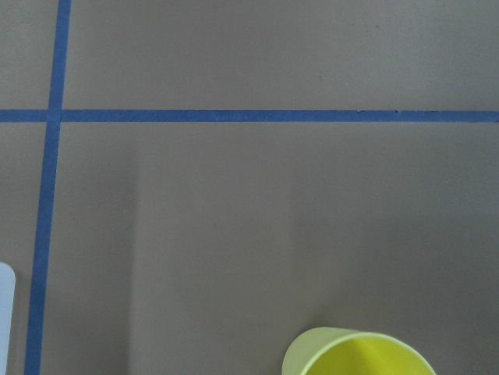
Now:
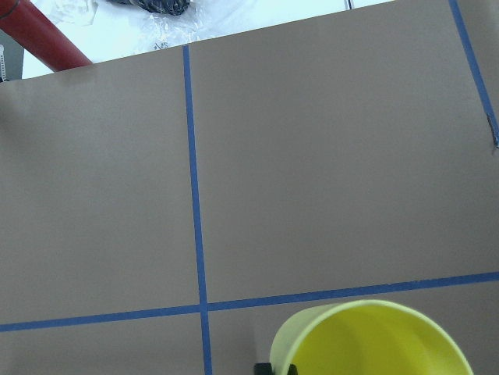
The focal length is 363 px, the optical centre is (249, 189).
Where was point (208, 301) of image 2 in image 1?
[64, 106]
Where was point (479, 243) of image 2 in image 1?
[485, 72]
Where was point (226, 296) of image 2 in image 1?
[96, 102]
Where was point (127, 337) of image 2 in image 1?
out of view
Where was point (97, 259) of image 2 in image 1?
out of view
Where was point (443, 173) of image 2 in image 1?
out of view
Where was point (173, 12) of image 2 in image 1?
out of view
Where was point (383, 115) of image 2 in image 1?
out of view
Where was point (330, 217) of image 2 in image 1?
[284, 9]
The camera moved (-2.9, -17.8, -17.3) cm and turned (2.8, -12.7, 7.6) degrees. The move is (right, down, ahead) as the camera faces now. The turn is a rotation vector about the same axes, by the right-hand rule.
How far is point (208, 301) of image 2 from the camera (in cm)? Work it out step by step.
Same point in image 1: (64, 106)
Lens distortion: small
With the camera's turn undone = (64, 106) rotated by (-2.8, 12.7, -7.6) degrees = (150, 148)
Shift in y = 148 - 301 = -153 px
Pixels from centre = 148 - 189 = -41 px
Depth = (focal length * move down - pixels from centre * move ahead) / shift = (363 * (-17.8) - (-41) * (-17.3)) / (-153) = (-6461.4 - 709.3) / (-153) = -7170.7 / (-153) = 46.9 cm
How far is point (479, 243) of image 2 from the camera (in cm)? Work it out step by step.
Same point in image 1: (485, 72)
Lens distortion: small
With the camera's turn undone = (485, 72) rotated by (-2.8, 12.7, -7.6) degrees = (593, 30)
Shift in y = 30 - 243 = -213 px
Pixels from centre = 30 - 189 = -159 px
Depth = (focal length * move down - pixels from centre * move ahead) / shift = (363 * (-17.8) - (-159) * (-17.3)) / (-213) = (-6461.4 - 2750.7) / (-213) = -9212.1 / (-213) = 43.2 cm
